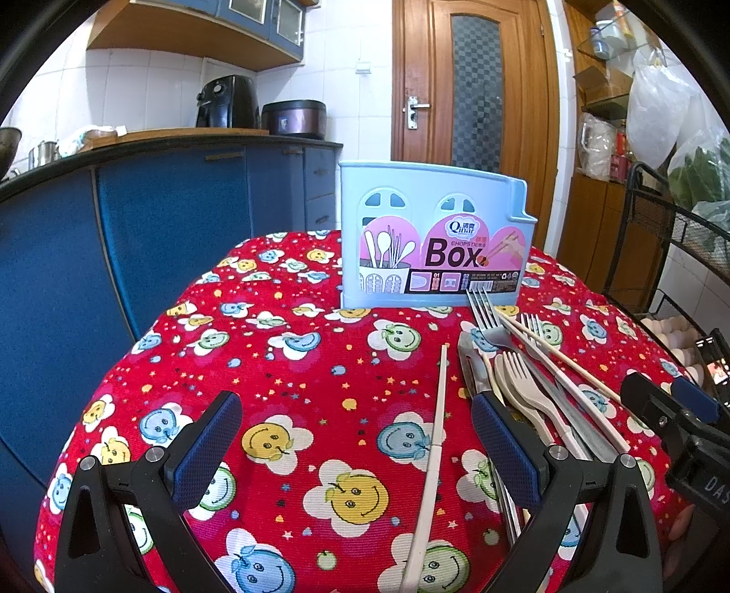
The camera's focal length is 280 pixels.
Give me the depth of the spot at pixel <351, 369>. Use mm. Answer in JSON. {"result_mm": 189}
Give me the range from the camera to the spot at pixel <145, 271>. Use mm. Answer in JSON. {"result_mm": 440}
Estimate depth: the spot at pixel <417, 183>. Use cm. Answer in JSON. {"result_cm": 19.9}
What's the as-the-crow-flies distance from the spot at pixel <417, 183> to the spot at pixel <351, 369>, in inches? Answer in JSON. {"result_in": 5.8}
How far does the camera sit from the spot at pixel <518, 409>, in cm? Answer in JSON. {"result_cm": 15.0}
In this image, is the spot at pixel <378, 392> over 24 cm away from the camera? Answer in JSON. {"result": false}
